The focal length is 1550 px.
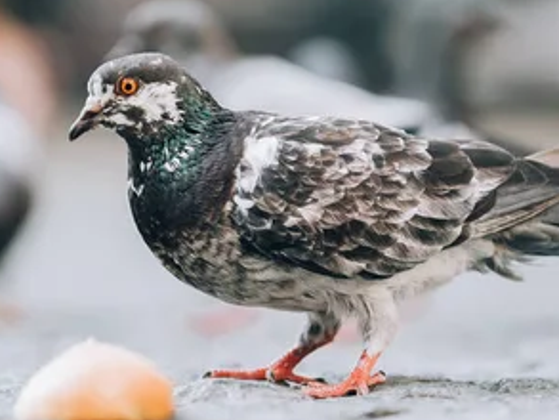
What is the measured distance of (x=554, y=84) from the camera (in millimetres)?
16089

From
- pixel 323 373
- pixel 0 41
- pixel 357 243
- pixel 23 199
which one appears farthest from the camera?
pixel 0 41

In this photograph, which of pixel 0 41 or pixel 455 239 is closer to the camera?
pixel 455 239

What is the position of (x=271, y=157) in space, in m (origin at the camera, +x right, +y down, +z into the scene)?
(-0.02, -0.13, 3.92)

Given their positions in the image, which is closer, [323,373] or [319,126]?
[319,126]

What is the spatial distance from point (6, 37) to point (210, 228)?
7.41 meters

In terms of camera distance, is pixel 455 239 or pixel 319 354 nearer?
pixel 455 239

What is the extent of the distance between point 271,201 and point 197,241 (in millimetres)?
211

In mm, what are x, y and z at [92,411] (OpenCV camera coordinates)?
(-440, 474, 3645)

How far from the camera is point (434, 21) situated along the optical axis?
6956 millimetres

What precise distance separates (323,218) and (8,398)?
3.36 ft

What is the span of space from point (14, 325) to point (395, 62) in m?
2.29

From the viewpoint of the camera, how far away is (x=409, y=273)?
402 centimetres

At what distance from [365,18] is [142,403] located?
42.5 feet

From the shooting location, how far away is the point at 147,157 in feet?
13.0

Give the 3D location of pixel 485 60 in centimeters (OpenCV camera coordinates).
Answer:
(220, -160, 1659)

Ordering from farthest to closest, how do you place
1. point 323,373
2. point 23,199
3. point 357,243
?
point 23,199
point 323,373
point 357,243

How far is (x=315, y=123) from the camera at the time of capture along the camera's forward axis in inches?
159

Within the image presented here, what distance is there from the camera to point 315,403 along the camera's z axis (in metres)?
3.93

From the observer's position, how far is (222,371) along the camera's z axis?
4321mm

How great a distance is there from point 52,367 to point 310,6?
13018mm

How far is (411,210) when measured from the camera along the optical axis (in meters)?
3.97

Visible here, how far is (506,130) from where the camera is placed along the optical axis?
1362cm
